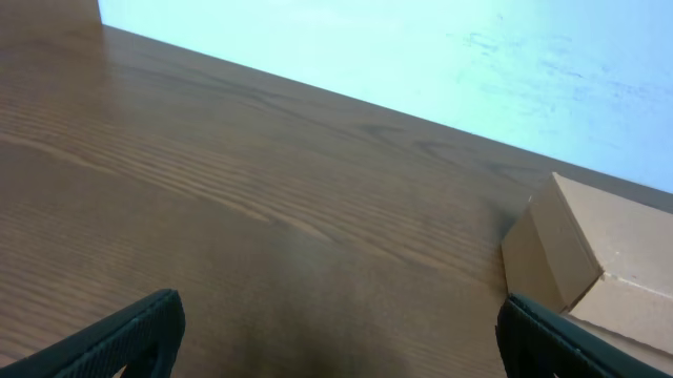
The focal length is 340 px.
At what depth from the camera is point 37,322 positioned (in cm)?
21.7

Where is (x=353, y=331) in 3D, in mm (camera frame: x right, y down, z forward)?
(11, 109, 262)

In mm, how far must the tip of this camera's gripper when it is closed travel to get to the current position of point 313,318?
181

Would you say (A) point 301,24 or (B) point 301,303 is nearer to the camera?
(B) point 301,303

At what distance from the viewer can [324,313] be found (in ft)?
0.88

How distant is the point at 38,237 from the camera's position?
263 mm

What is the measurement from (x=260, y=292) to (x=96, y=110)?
32.3cm

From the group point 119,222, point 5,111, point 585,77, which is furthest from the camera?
point 585,77

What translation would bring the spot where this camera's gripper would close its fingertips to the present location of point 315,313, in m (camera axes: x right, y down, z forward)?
(-0.017, 0.063, 0.171)

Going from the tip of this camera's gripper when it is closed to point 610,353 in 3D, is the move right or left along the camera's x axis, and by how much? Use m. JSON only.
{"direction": "right", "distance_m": 0.051}

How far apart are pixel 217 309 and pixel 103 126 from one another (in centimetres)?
27.9

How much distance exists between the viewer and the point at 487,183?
48.4 centimetres

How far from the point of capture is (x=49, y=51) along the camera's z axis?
49.7 cm

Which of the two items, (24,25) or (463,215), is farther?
(24,25)

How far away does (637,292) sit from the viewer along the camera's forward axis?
21.1 cm

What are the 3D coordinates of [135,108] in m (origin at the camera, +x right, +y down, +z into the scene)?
(-0.260, -0.104, 0.432)

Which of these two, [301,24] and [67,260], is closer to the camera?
[67,260]

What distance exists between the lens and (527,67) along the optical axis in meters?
0.53

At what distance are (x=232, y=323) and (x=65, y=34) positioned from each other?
1.972ft

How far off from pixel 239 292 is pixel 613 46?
0.60 metres

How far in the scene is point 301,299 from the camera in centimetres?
27.3

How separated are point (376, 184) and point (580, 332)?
353mm

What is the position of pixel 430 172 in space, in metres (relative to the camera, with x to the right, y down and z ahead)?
(0.127, -0.024, 0.473)

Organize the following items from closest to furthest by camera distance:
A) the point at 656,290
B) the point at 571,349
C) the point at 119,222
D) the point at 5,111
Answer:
1. the point at 571,349
2. the point at 656,290
3. the point at 119,222
4. the point at 5,111

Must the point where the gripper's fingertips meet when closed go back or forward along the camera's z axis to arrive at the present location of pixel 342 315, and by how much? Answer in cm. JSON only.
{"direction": "forward", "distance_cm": 17.5}

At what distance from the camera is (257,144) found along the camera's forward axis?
43.1 cm
